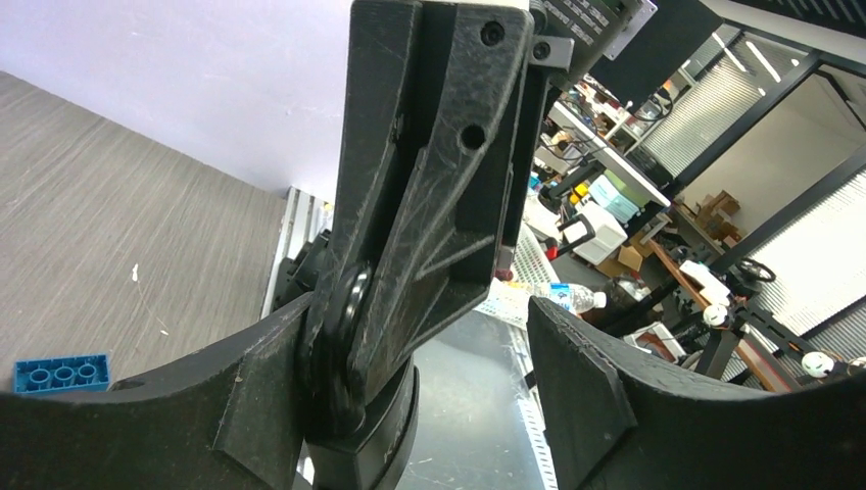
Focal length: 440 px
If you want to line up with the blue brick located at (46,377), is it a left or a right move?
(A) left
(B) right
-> A
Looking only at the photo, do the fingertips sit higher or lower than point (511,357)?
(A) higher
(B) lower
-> A
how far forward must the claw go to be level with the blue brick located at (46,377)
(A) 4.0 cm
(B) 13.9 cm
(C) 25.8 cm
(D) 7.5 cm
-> D
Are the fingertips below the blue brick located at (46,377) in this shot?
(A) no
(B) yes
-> A
